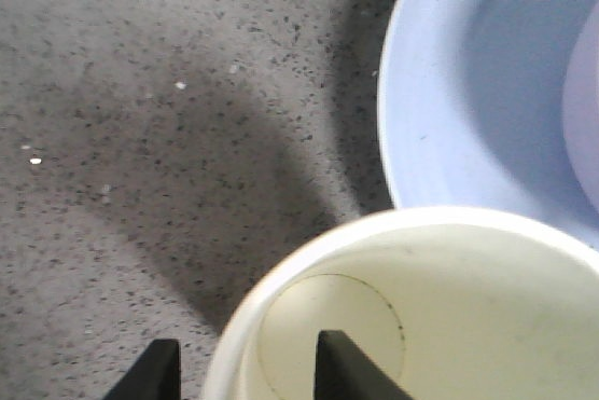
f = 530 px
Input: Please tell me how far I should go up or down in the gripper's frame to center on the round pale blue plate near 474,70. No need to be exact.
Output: 5 cm up
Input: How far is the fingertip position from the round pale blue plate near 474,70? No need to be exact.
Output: 16 cm
